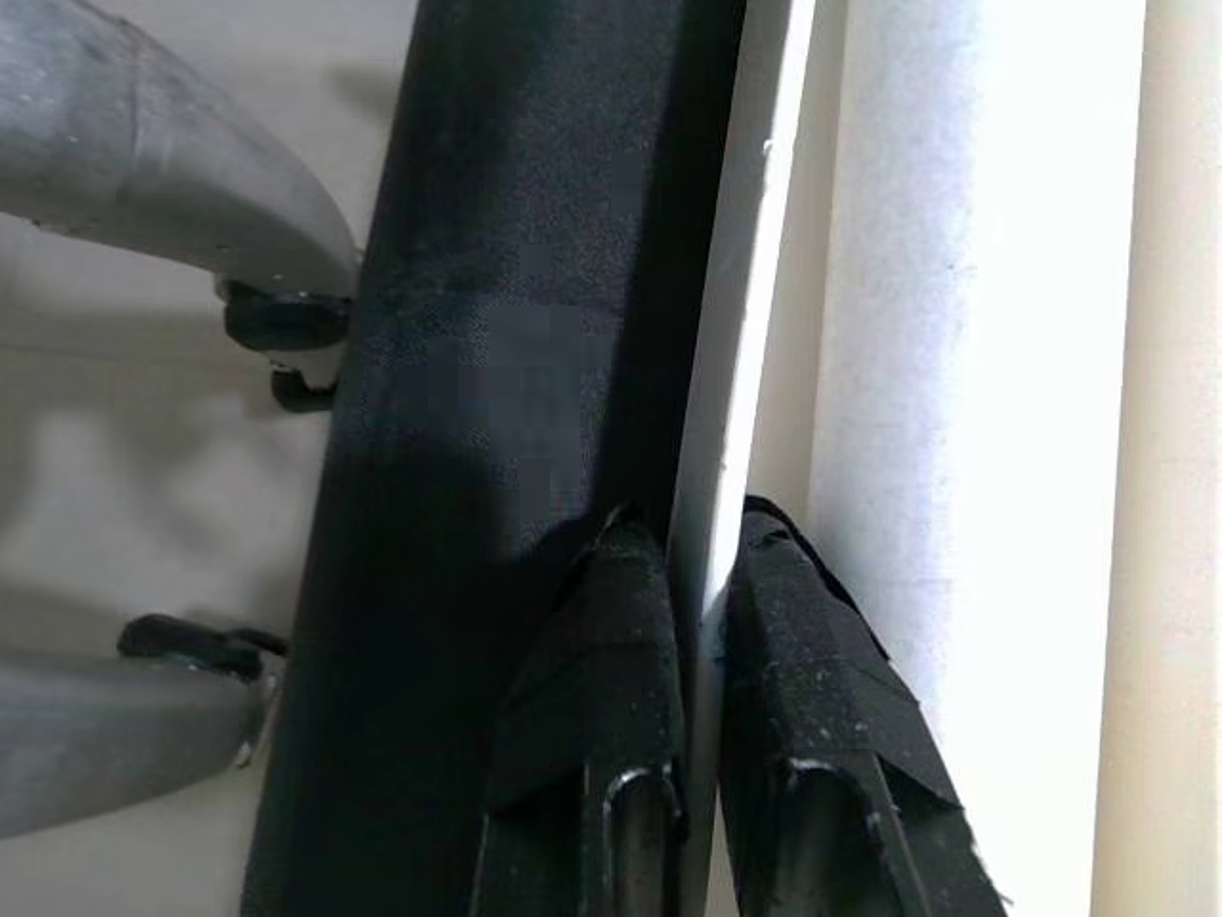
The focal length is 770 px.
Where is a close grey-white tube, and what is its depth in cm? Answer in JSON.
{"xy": [125, 153], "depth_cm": 28.2}
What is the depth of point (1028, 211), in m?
0.097
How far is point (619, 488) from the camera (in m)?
0.128
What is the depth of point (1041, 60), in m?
0.100
